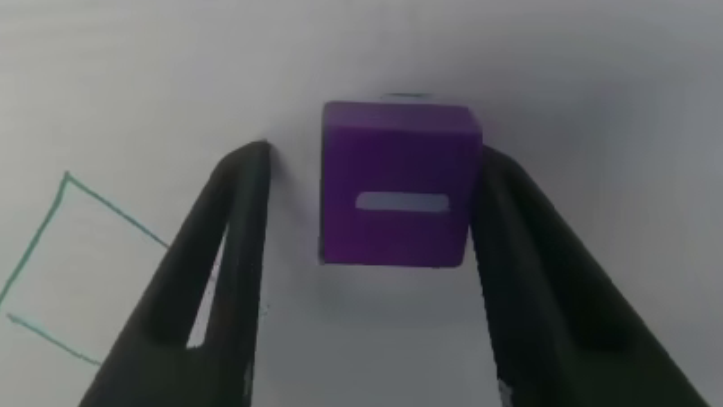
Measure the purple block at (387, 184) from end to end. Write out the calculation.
Real size ≈ 3.3 cm
Edges: (321, 182), (472, 187)
Size in the image = √((472 − 321)² + (187 − 182)²) = 151 px
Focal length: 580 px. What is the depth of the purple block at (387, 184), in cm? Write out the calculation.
Depth = focal length × real size ÷ size in the image = 580 × 3.3 ÷ 151 = 12.7 cm
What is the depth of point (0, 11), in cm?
11.3
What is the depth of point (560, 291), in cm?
10.2
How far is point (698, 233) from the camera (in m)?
0.131
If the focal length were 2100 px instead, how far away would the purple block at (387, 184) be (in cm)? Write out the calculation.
Depth = focal length × real size ÷ size in the image = 2100 × 3.3 ÷ 151 = 45.9 cm
